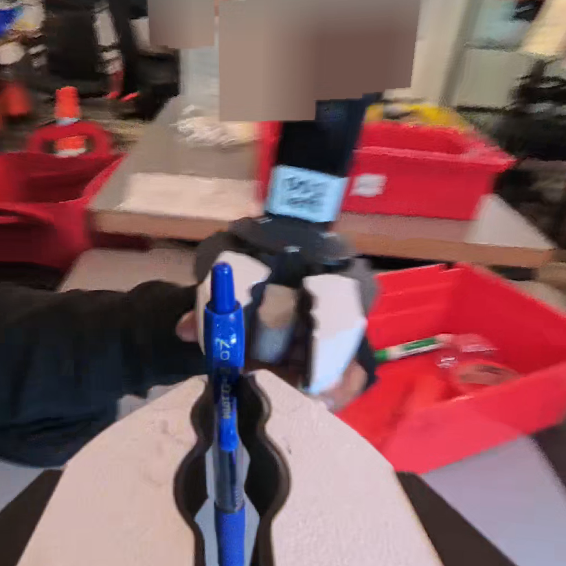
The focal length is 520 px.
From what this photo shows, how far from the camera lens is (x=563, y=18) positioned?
297.9 centimetres

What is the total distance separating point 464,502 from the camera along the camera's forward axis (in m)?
0.44

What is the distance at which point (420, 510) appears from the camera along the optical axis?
0.08 metres

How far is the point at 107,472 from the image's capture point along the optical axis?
0.09 meters

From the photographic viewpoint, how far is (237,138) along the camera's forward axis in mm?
1341

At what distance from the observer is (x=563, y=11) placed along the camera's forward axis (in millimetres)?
2995

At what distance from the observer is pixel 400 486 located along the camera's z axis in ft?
0.29

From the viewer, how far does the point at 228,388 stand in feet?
0.44

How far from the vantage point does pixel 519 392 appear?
0.47 metres
